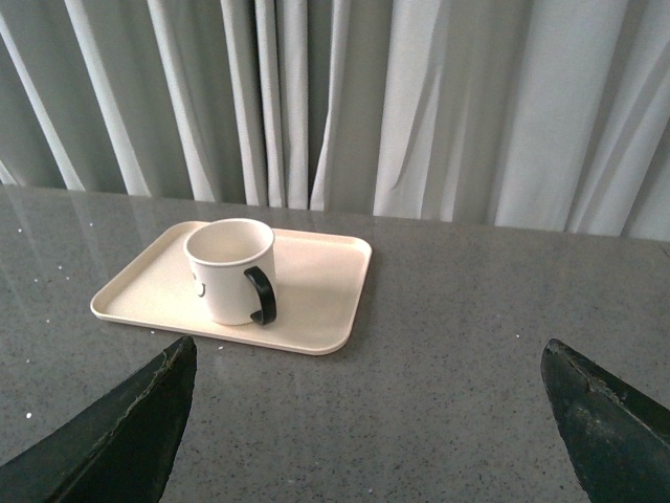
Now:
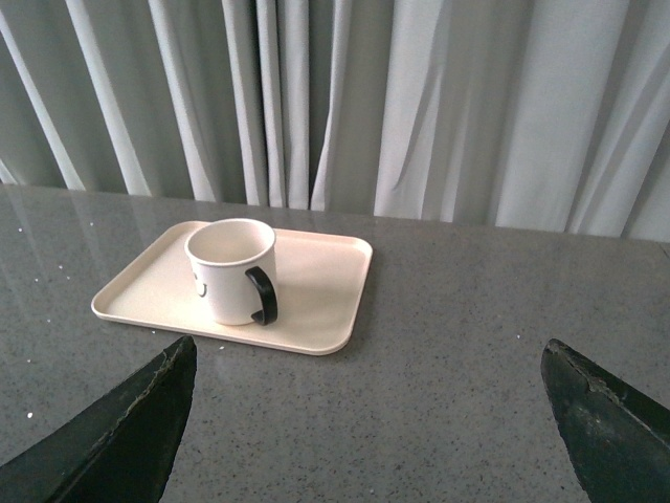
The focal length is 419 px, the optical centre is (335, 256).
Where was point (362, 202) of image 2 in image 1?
[362, 202]
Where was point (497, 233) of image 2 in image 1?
[497, 232]
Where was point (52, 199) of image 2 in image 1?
[52, 200]
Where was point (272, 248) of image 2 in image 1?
[271, 248]
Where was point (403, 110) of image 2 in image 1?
[402, 110]
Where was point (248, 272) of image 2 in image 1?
[247, 272]
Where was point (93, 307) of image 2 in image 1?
[92, 307]
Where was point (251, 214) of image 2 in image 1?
[250, 214]
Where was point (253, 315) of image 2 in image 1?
[252, 315]
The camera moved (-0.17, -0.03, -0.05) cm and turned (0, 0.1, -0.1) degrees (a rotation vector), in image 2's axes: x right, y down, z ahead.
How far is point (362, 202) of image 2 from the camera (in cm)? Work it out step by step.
Same point in image 1: (362, 202)
Lens distortion: small
Without the rotation = (362, 202) rotated by (0, -0.1, 0.1) degrees = (361, 202)
Shift in x = 361 − 362 = -1 px, too small to triangulate
Depth by eye ≈ 69.7 cm
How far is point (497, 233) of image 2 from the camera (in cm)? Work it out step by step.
Same point in image 1: (497, 232)
Lens distortion: small
Without the rotation = (497, 232) rotated by (0, -0.1, 0.1) degrees = (496, 232)
Shift in x = 496 − 497 = -1 px, too small to triangulate
Depth by eye ≈ 63.5 cm
